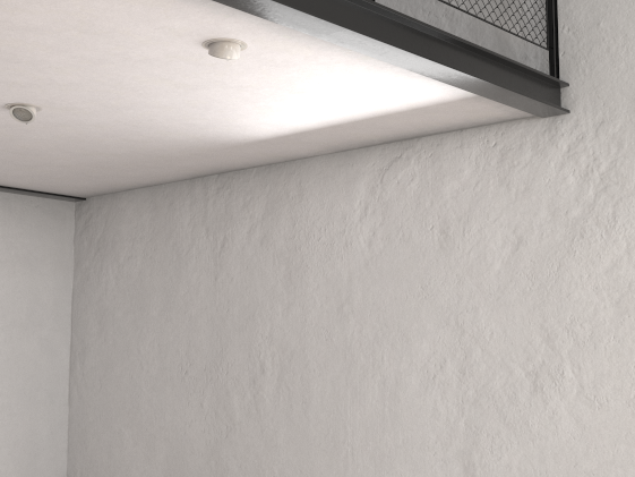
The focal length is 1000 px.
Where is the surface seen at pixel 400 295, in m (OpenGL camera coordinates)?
(0.45, -0.31, -5.56)

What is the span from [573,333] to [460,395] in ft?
2.35

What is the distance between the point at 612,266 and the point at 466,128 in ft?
3.61

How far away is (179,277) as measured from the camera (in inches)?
268

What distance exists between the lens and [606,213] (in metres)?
4.80

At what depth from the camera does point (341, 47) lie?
3.96m

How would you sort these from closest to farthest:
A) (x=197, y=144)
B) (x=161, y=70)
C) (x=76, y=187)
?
(x=161, y=70) < (x=197, y=144) < (x=76, y=187)

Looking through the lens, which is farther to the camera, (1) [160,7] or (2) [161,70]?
(2) [161,70]

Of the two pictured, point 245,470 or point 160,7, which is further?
point 245,470

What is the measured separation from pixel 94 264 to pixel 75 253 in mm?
272

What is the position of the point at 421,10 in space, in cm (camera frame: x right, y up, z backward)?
(58, 127, -564)

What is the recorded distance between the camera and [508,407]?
5.05m

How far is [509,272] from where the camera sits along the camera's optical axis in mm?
5117

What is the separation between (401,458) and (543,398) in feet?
3.05

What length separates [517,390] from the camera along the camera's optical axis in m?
5.03

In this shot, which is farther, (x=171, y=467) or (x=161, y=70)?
(x=171, y=467)

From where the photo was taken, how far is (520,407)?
501 centimetres

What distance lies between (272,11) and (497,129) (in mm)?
2057

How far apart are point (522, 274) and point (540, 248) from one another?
0.16 m

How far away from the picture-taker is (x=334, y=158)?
5972 mm

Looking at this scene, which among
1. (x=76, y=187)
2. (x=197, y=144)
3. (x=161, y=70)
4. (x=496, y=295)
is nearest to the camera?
(x=161, y=70)

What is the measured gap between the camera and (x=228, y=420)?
637 cm

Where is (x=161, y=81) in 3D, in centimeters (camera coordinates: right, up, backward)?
(-69, 70, -442)
